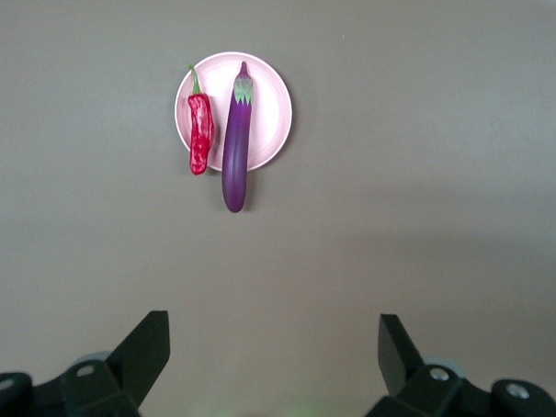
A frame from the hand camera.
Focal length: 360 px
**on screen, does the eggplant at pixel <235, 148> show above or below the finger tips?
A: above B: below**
A: above

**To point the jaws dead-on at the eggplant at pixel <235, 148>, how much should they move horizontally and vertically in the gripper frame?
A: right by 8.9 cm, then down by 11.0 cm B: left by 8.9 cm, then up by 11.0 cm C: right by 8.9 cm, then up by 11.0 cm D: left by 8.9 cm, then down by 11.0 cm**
B: left by 8.9 cm, then up by 11.0 cm

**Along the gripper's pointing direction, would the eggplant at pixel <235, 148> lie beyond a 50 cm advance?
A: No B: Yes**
A: No

